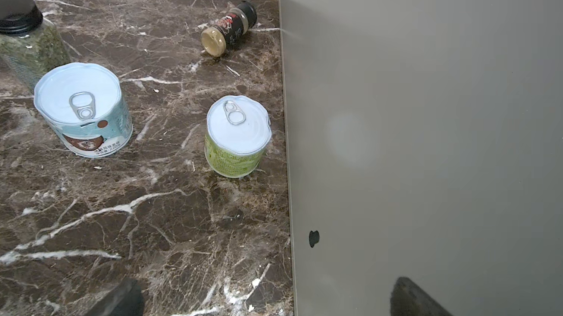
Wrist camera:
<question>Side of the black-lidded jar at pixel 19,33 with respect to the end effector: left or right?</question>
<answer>left</answer>
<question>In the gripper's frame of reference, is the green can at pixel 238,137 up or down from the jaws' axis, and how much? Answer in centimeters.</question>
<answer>2.3 cm down</answer>
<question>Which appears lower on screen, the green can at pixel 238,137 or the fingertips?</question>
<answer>the fingertips</answer>
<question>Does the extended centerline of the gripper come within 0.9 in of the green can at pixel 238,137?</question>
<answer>no</answer>
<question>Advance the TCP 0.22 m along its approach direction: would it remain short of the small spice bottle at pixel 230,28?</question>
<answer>yes</answer>
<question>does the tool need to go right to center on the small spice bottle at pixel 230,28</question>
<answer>no</answer>
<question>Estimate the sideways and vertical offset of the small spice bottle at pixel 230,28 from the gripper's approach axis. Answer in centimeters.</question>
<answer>4.8 cm to the left / 7.4 cm up</answer>
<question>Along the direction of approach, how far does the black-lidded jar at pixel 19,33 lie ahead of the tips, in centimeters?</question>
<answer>19.1 cm</answer>
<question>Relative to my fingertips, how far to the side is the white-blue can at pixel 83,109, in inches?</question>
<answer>6.9 in to the left</answer>
